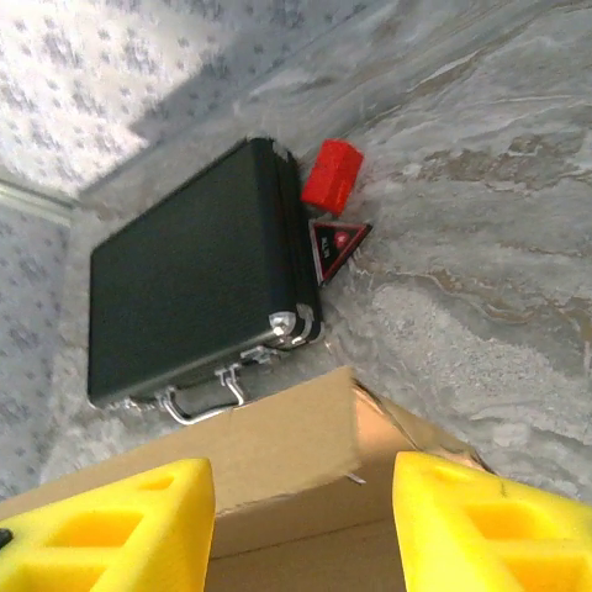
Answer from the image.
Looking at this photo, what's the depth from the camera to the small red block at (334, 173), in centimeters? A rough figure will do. About 43 cm.
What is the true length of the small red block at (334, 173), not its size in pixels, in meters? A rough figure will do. About 0.06 m.
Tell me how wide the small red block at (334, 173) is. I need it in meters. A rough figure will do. About 0.04 m.
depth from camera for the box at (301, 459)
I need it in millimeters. About 132 mm.
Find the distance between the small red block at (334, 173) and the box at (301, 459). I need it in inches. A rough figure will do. About 13 in.
